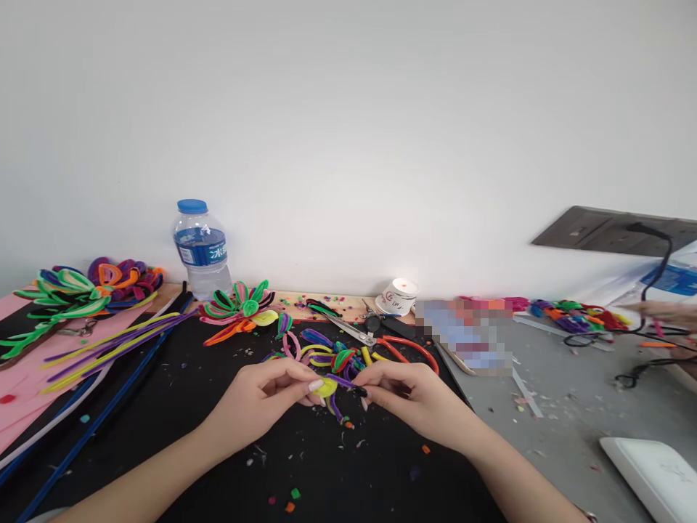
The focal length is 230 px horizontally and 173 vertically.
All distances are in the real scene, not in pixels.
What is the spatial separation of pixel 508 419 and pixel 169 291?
0.560m

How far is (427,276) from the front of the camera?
54.6 centimetres

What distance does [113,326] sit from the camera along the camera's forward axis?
30.4cm

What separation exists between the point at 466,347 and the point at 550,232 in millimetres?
277

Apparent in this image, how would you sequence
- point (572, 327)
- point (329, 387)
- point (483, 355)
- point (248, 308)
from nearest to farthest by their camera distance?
point (329, 387) < point (248, 308) < point (483, 355) < point (572, 327)

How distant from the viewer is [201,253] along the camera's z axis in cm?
29.0

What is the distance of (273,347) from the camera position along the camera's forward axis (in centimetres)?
32.7

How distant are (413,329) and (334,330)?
0.139 meters

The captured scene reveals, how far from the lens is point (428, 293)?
520 mm

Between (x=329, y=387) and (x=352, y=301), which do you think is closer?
(x=329, y=387)

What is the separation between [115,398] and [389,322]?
1.258 feet

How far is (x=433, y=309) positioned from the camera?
0.538m

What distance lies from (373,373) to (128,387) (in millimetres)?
286

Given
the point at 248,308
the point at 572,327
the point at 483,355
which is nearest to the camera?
the point at 248,308

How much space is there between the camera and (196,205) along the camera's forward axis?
0.853ft

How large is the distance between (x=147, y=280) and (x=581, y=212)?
679 mm

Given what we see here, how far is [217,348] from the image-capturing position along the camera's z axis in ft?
1.019

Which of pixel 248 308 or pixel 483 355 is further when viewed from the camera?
pixel 483 355

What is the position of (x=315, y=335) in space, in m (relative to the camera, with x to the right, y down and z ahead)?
(-0.051, 0.151, 0.347)

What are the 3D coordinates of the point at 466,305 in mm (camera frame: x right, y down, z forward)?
(238, 120, 496)

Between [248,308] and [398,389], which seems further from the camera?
[248,308]

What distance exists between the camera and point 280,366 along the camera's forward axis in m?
0.218

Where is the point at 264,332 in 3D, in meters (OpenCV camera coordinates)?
(-0.132, 0.148, 0.344)
